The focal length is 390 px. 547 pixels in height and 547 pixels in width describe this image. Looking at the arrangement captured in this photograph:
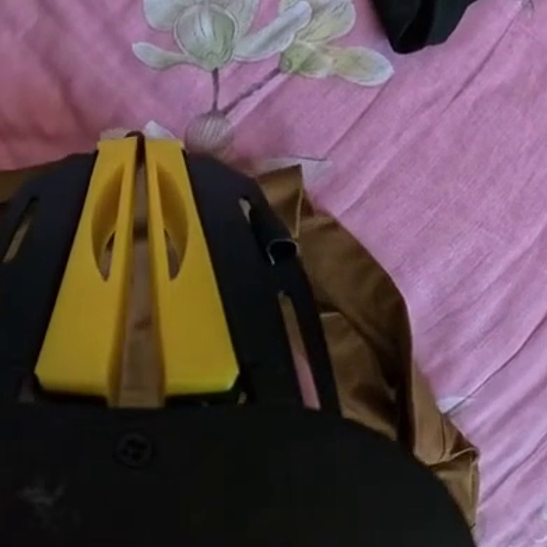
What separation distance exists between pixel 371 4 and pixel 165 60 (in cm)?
13.4

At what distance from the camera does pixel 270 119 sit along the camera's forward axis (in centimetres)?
21.6

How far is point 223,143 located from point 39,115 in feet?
0.43

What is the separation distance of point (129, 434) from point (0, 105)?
0.27 metres

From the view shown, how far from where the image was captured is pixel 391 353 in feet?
0.75

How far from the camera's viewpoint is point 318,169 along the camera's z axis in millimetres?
219

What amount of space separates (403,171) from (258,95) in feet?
0.31

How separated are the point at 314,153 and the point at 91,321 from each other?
0.18 m

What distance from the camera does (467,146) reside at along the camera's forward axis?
214 millimetres

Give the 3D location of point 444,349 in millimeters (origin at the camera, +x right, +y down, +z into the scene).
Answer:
(100, 48, 232)

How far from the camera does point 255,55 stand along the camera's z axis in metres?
0.21

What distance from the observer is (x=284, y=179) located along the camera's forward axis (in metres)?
0.22

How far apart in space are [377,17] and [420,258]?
0.457 ft

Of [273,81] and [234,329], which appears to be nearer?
[234,329]

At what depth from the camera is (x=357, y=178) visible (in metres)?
0.22

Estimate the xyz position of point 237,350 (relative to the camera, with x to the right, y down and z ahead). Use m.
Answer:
(-0.006, 0.014, 0.072)

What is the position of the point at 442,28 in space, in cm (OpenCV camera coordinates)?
(10.7, -12.5, 19.2)

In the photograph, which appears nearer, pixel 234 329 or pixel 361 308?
pixel 234 329

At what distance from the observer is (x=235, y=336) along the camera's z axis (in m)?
0.07

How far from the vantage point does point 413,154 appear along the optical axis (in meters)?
0.21
